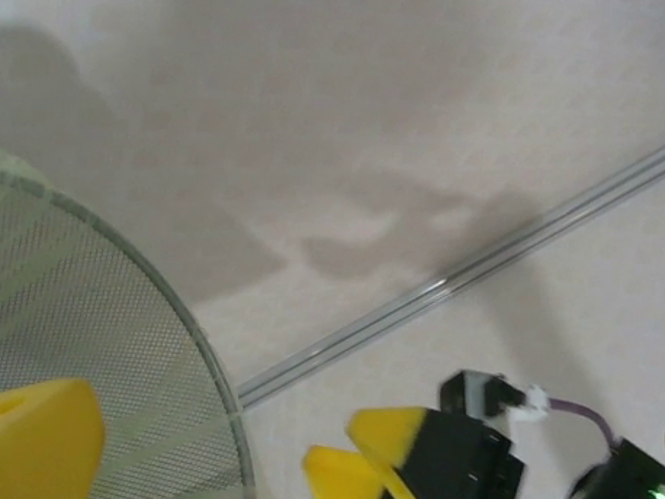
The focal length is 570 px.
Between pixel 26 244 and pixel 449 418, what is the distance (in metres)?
0.267

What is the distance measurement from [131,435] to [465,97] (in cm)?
45.0

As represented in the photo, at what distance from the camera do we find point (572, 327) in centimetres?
81.3

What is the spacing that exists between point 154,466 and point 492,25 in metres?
0.473

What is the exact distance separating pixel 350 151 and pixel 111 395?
337 millimetres

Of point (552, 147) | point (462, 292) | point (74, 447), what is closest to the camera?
point (74, 447)

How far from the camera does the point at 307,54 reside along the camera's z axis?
1.634 ft

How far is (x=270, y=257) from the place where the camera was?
727mm

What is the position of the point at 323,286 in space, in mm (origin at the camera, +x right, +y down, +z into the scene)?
(-12, 53, 823)

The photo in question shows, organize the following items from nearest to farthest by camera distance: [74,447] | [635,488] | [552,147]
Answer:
[74,447] → [635,488] → [552,147]

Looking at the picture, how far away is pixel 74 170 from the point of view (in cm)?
52.8

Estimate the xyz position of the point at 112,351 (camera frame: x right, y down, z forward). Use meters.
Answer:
(-0.154, 0.072, 0.414)

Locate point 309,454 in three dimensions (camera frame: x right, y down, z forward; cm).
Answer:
(-1.4, 13.2, 37.0)

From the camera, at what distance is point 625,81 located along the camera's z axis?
663 millimetres

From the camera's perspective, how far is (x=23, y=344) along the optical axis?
0.405 metres

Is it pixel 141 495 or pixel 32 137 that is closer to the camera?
pixel 141 495

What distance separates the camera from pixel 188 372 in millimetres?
411

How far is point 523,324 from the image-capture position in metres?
0.846

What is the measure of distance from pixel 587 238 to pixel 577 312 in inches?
4.78

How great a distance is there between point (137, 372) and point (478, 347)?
22.80 inches

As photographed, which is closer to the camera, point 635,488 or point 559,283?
point 635,488

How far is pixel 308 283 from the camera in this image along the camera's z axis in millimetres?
802

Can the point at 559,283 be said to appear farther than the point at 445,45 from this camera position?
Yes
